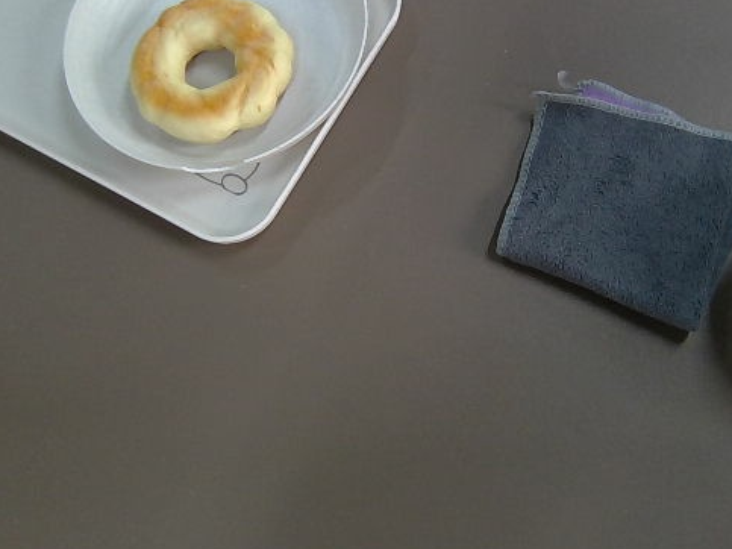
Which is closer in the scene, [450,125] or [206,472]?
[206,472]

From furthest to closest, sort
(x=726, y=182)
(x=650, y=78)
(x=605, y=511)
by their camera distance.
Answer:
(x=650, y=78) → (x=726, y=182) → (x=605, y=511)

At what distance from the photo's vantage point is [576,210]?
40.5 cm

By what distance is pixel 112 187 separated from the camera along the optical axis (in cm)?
44.8

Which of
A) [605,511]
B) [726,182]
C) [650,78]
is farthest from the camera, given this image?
[650,78]

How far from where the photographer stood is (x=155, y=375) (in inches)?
16.59

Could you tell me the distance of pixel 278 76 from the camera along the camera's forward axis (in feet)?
1.429

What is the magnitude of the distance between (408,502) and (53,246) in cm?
27.1

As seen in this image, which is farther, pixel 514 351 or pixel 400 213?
pixel 400 213

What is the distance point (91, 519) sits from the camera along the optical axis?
1.322 ft

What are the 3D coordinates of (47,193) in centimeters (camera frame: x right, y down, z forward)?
(-20.5, -5.3, 46.6)

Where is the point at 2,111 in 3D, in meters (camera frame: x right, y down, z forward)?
(-0.246, -0.111, 0.486)

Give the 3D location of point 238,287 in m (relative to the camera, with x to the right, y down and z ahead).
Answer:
(-0.077, 0.008, 0.430)

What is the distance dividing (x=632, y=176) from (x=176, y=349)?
0.951 ft

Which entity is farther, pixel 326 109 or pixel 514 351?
pixel 326 109

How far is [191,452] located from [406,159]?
215mm

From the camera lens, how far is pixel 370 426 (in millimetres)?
396

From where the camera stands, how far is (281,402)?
1.334 ft

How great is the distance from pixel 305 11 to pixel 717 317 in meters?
0.325

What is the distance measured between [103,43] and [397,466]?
34.0 cm

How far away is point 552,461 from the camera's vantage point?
1.241 ft

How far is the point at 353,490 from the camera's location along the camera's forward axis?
0.388m

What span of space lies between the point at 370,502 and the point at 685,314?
0.200 metres
